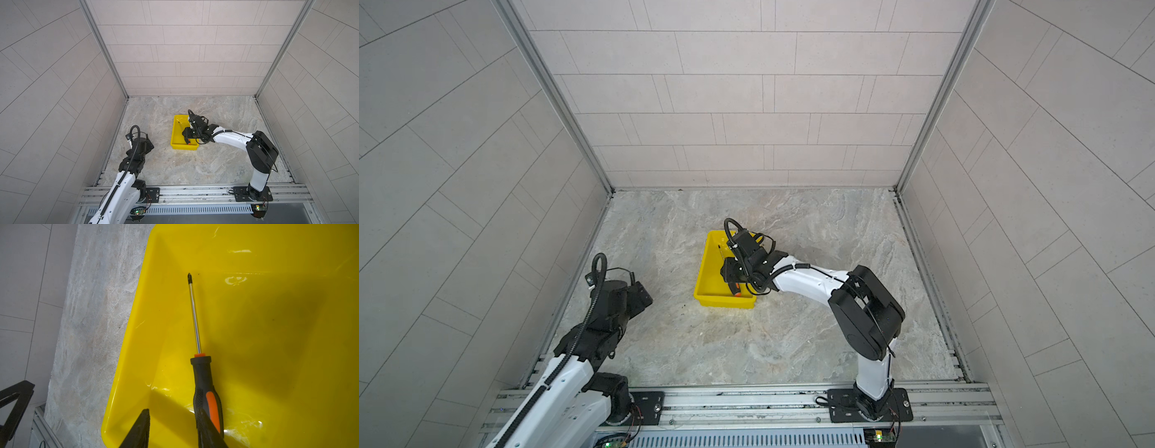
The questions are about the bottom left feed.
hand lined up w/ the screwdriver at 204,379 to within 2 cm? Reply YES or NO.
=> NO.
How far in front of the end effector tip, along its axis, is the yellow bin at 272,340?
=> 5.0 cm.
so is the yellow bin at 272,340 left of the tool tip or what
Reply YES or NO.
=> NO.
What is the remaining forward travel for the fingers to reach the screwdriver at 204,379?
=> 3.6 cm.
